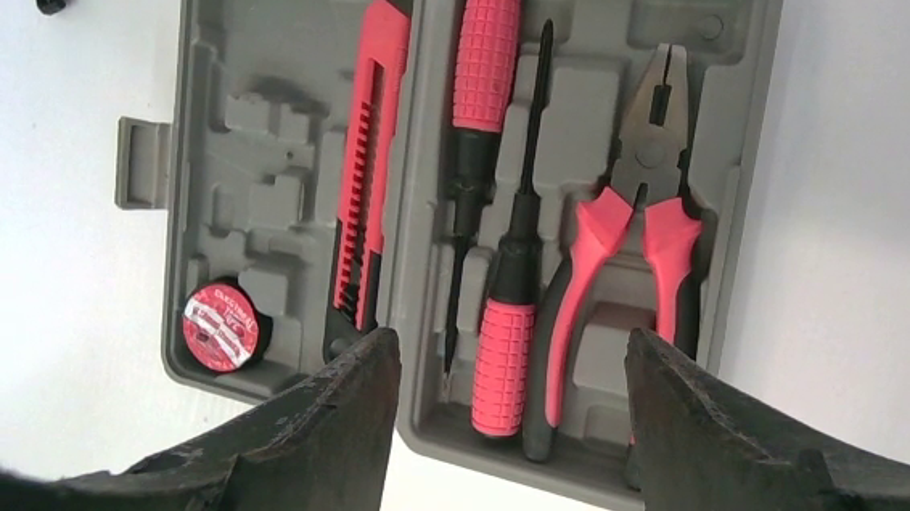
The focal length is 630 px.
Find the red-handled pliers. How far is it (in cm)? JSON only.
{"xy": [655, 118], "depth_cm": 21.9}
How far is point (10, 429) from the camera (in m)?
0.38
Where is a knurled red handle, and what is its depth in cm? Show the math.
Position in the image: (505, 335)
Edges: (494, 436), (508, 304)
Size in the image = sqrt((508 - 494)^2 + (436 - 304)^2) = 133 px
Physical size: about 5.3 cm
Depth = focal length * physical size / size in the image = 630 * 5.3 / 133 = 25.1 cm
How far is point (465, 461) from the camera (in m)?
0.25
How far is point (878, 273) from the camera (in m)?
0.22
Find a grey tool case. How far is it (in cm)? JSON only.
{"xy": [245, 169], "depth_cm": 29.2}
